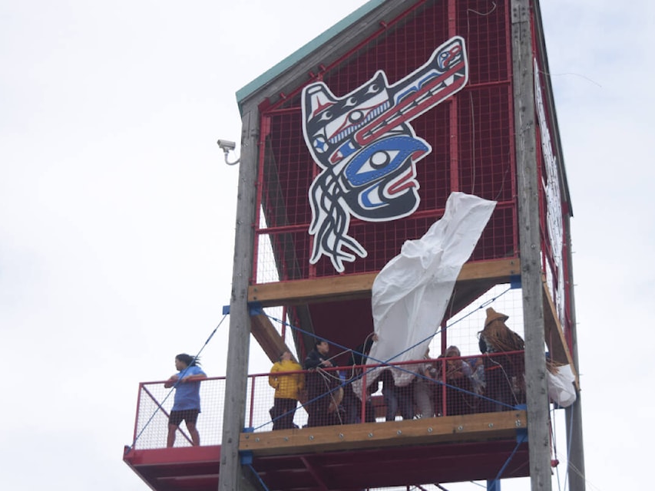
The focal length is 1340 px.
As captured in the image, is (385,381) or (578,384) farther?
(578,384)

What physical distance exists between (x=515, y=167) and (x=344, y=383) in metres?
4.79

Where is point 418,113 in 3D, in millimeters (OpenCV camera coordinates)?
(1623, -2352, 23717)

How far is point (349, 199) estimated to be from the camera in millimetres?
23297

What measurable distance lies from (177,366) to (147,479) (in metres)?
2.13

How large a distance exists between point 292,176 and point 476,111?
143 inches

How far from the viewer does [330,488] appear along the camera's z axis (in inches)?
940

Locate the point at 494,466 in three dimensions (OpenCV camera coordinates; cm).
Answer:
(286, 378, 2278)

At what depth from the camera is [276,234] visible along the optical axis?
24.5m

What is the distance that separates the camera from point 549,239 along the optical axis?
24.5 meters

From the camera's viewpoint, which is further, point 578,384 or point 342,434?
point 578,384

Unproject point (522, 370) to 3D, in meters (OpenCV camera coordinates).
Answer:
(3.04, 1.96, 20.81)

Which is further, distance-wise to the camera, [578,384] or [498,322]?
[578,384]

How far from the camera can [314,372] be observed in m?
21.4

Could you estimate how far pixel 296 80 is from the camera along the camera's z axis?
2477 centimetres

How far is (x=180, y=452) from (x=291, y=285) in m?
3.37

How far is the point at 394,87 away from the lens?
24.1 metres

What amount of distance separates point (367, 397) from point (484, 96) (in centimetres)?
621

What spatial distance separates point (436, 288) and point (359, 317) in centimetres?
535

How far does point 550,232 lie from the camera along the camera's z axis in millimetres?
24762

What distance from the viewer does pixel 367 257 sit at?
25.6m
